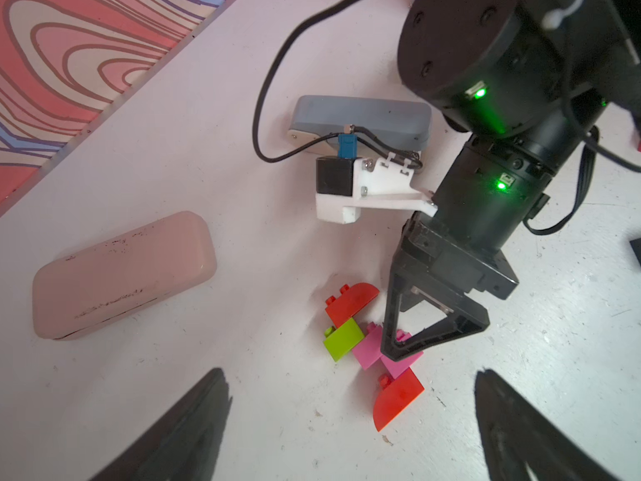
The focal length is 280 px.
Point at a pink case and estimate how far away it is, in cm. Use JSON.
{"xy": [128, 273], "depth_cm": 26.1}
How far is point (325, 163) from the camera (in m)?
0.20
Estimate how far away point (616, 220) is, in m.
0.28
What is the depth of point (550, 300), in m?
0.27
